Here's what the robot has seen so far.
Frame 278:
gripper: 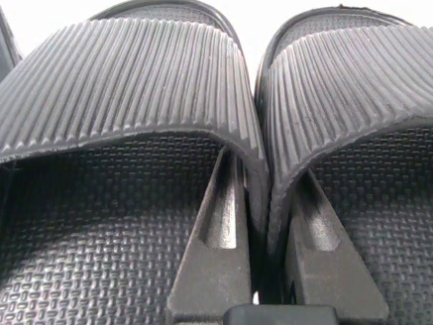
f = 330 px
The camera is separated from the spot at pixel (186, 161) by 11 centimeters.
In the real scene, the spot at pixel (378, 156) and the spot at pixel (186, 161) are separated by 7 centimeters, point to point.
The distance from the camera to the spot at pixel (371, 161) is 11 centimeters.
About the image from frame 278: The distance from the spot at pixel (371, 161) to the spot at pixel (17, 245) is 12 centimeters.
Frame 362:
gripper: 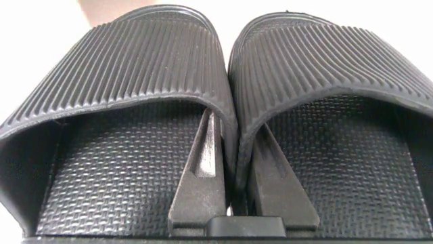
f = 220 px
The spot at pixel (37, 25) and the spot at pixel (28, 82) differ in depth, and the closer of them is the spot at pixel (37, 25).
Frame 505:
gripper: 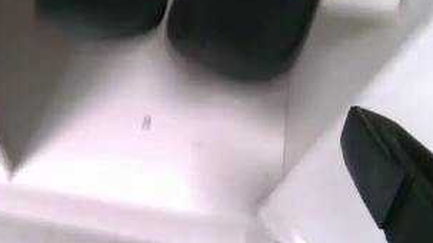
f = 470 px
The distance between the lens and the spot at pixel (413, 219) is 10 centimeters.
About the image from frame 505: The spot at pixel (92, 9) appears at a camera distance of 26 centimeters.
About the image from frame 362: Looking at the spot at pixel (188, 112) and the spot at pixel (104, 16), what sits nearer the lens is the spot at pixel (188, 112).
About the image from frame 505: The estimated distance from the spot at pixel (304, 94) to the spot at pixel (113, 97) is 20 centimeters.
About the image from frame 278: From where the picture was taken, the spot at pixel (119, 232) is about 11 centimeters away.
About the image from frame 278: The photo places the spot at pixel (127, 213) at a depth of 11 centimeters.
